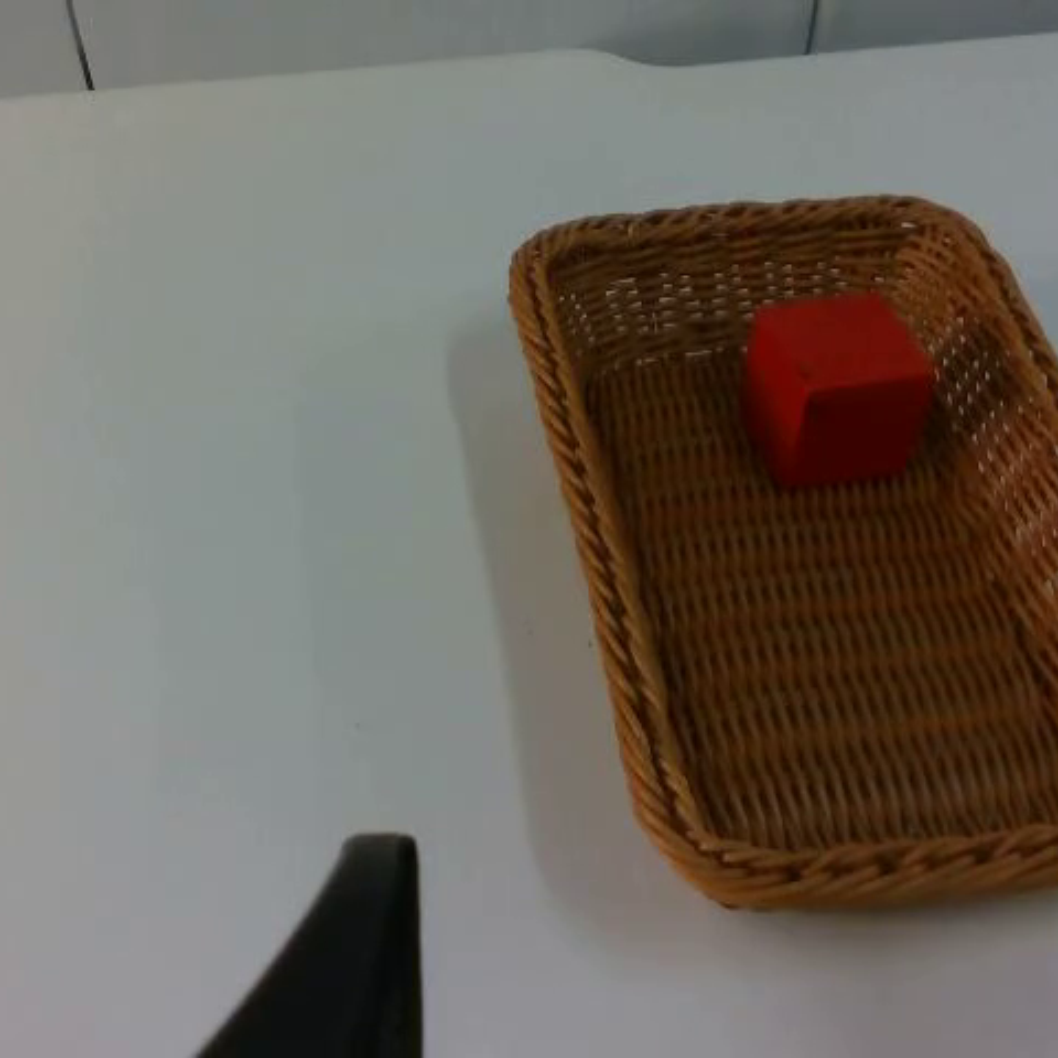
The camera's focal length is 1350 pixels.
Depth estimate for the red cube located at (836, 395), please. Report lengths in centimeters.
Roughly 47.6 centimeters
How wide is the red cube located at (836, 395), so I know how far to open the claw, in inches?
Roughly 2.8 inches
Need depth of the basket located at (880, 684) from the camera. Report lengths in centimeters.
Roughly 45.8 centimeters
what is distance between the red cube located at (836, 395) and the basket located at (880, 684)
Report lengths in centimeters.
Roughly 10.2 centimeters
